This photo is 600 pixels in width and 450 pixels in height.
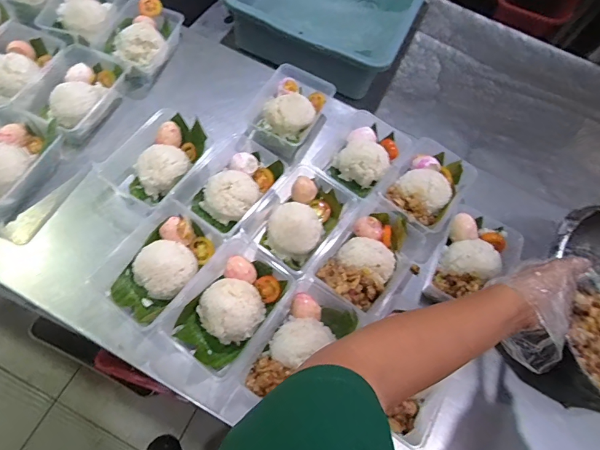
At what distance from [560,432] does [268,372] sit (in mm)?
427

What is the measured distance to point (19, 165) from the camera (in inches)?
22.86

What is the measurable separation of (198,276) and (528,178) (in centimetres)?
77.6

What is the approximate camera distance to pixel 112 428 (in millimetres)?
1271

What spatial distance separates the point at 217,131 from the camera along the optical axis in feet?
2.416

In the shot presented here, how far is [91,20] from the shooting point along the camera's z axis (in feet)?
2.441

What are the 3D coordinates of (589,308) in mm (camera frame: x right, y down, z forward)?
(434, 127, 636)

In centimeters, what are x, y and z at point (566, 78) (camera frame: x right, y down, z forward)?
(71.1, -39.2, 112.7)

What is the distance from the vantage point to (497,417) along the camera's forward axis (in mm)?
585

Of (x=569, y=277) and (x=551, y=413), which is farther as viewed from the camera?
(x=551, y=413)

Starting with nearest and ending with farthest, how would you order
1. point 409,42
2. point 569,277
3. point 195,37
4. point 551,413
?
point 569,277, point 551,413, point 195,37, point 409,42

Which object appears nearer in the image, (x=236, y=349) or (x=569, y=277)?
(x=569, y=277)

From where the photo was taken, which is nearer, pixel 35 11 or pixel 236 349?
pixel 236 349

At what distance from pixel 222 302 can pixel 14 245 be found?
32.9 cm

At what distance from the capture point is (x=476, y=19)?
116.4 centimetres

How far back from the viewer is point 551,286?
1.454 feet

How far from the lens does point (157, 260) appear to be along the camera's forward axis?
0.545m

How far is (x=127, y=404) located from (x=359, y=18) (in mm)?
1355

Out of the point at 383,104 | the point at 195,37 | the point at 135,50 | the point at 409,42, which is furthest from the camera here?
the point at 409,42

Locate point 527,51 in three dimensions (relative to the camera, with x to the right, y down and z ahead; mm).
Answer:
(622, -477, 1150)

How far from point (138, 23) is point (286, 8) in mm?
347

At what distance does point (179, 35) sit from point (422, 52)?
624 mm

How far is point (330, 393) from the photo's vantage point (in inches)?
10.18
